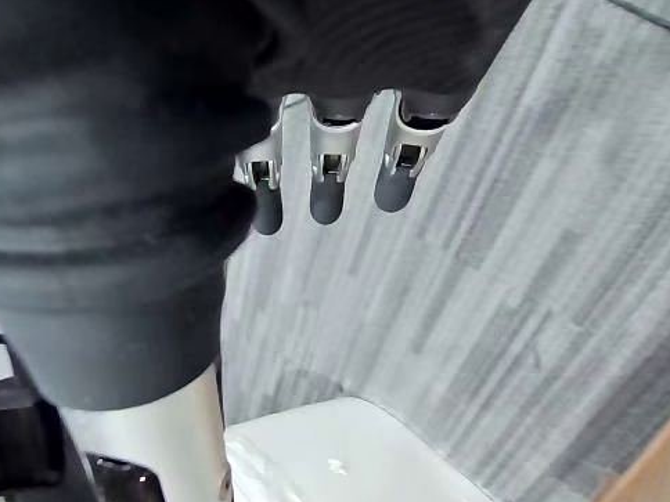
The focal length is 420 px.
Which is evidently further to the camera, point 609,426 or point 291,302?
point 291,302

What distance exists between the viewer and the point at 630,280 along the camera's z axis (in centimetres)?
60.8

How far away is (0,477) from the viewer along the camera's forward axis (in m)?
1.30

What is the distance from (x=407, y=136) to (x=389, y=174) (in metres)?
0.02

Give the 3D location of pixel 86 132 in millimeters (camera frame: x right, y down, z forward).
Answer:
(-24, -11, 39)

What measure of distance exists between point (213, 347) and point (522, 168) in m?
0.70

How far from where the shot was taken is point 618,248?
0.61m

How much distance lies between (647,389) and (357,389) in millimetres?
552

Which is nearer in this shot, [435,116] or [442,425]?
[435,116]

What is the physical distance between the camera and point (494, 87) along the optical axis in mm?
682

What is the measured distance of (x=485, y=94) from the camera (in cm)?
69.2

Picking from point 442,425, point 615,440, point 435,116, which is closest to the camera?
point 435,116

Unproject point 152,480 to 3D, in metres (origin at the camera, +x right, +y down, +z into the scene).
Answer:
(-0.027, 0.034, 0.058)

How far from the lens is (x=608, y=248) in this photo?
619 mm

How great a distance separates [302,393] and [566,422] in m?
0.64

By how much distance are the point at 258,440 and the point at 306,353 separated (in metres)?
0.34

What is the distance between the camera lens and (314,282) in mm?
1008

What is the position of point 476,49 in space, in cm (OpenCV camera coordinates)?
(2.6, -3.8, 8.3)

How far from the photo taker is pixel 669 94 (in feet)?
1.82

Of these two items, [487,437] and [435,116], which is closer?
[435,116]

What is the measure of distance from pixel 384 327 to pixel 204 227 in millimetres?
871

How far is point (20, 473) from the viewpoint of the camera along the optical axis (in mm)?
1346

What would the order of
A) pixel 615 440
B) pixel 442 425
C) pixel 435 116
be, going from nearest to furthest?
pixel 435 116, pixel 615 440, pixel 442 425
